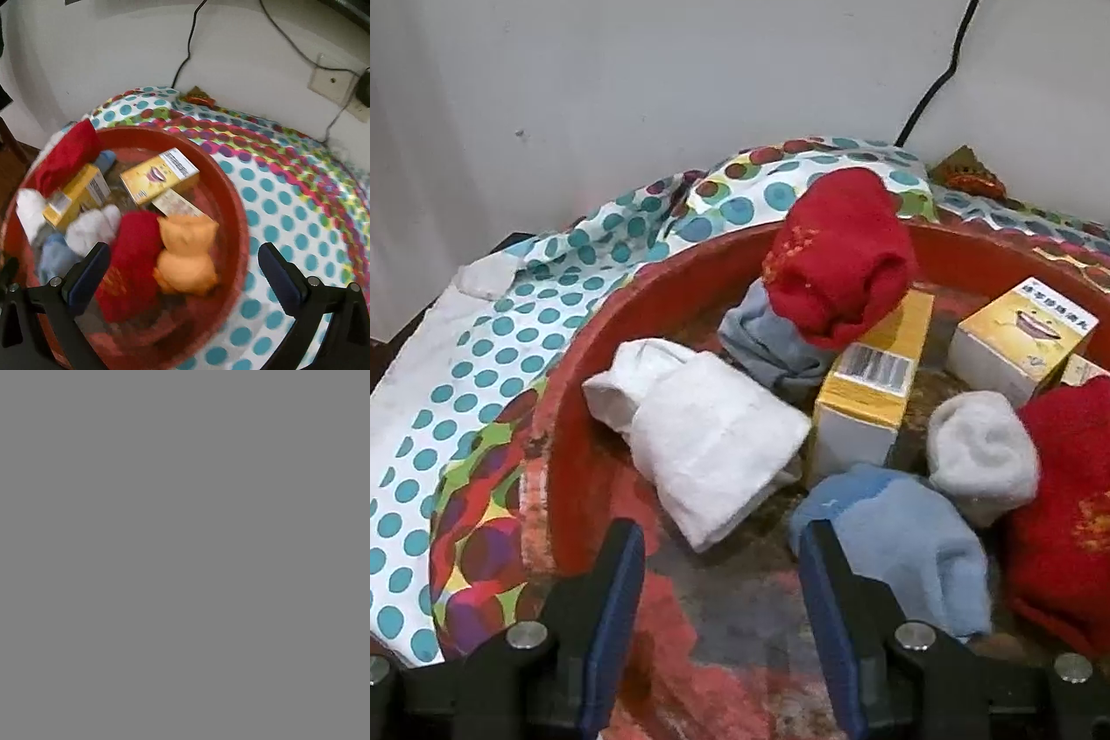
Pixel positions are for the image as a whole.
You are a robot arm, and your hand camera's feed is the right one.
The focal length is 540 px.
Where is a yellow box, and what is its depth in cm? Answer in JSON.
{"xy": [873, 389], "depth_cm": 18.2}
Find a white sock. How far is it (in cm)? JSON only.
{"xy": [707, 441], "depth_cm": 17.9}
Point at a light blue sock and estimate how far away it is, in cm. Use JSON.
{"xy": [895, 546], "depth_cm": 14.3}
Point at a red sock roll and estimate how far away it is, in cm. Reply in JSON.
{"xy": [838, 275], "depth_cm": 17.2}
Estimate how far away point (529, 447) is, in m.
0.180
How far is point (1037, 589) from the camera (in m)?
0.149
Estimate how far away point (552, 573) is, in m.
0.145
